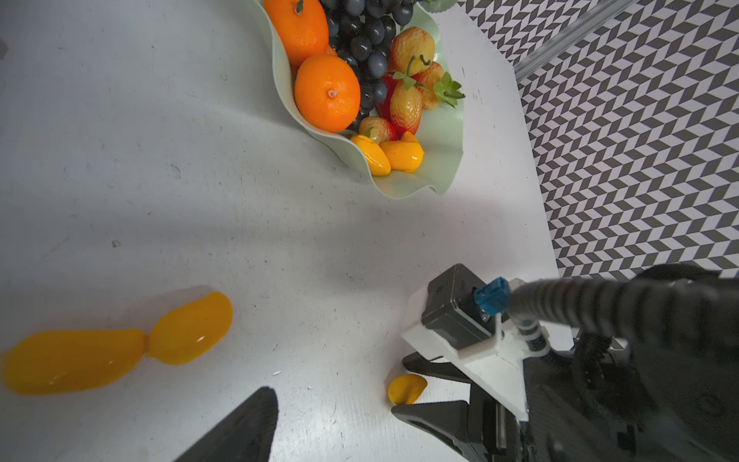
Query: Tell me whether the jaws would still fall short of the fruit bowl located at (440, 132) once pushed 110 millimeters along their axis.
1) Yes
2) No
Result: 1)
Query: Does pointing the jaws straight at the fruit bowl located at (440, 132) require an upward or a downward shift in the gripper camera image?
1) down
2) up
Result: 2)
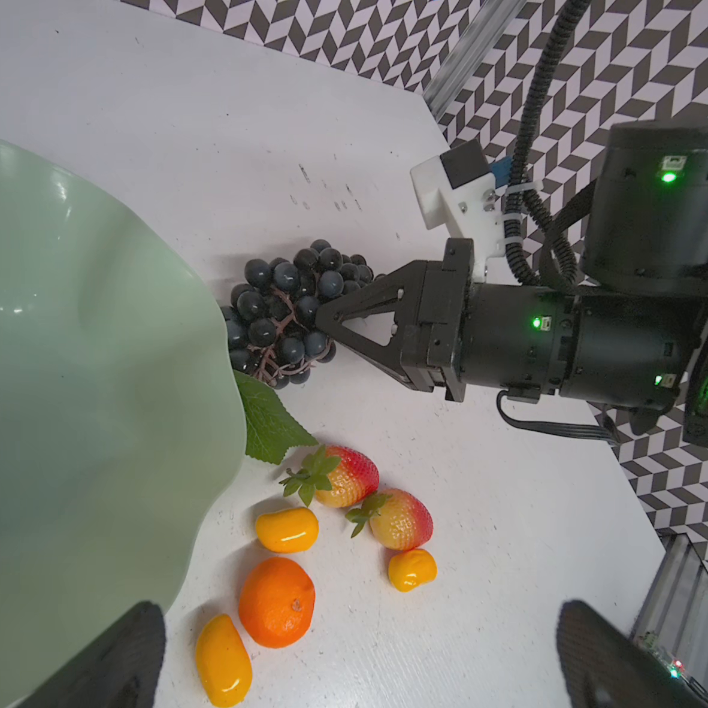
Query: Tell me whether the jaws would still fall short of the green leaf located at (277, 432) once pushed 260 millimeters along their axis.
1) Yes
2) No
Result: 2)
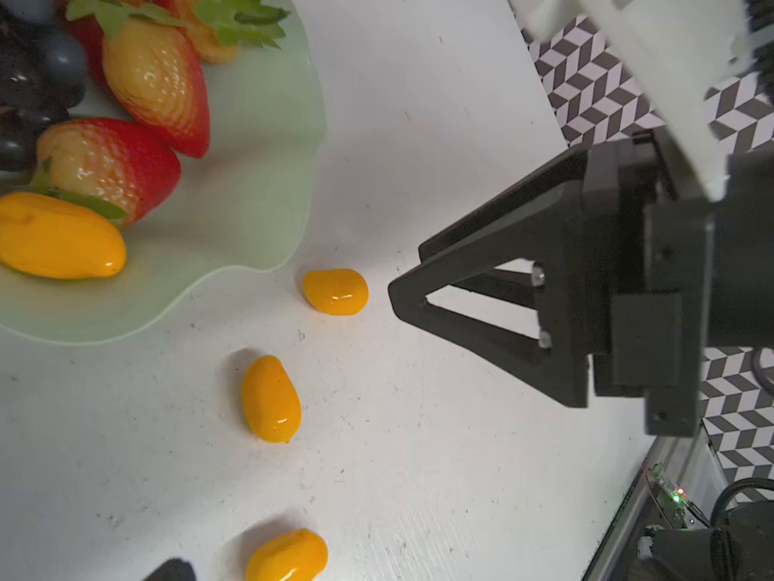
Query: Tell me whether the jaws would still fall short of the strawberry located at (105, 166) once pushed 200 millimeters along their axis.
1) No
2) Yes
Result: 1)
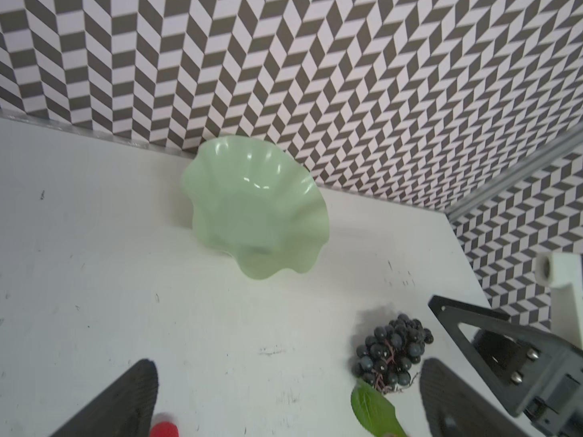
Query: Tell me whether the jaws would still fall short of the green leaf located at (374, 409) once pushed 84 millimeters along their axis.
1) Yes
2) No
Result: 1)
